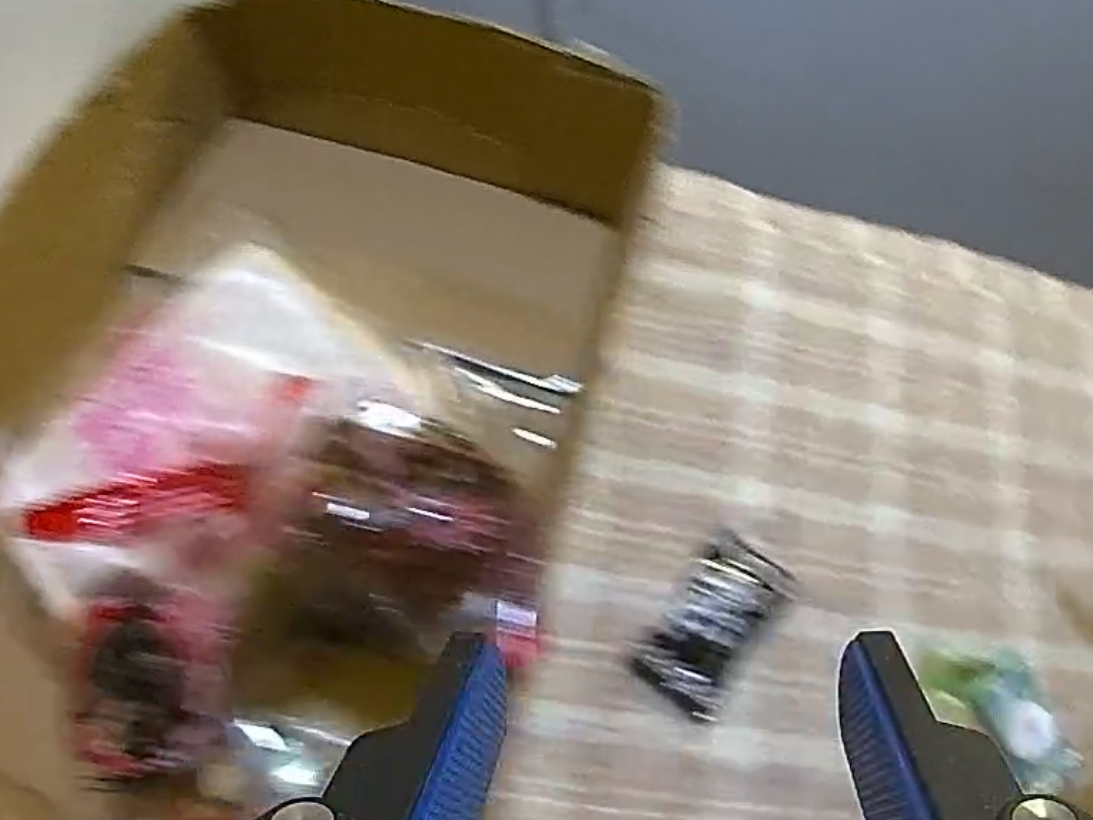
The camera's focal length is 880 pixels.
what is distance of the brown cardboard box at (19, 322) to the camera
19.7 cm

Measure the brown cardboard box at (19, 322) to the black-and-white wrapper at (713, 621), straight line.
21.4 cm

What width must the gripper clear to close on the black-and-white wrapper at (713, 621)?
2.6 cm

